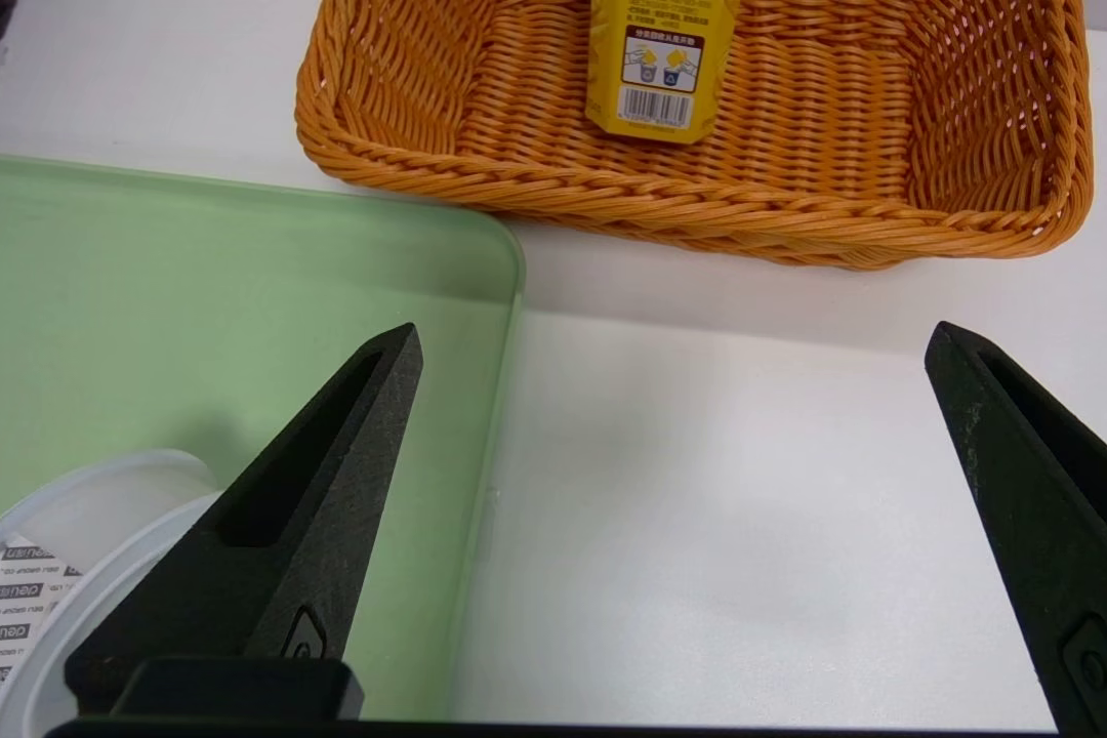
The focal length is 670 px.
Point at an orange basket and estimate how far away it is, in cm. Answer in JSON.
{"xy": [893, 152], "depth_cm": 33.0}
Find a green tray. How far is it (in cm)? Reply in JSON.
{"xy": [169, 298], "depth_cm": 31.8}
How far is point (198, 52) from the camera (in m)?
0.369
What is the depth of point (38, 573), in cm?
18.6
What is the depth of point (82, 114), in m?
0.355
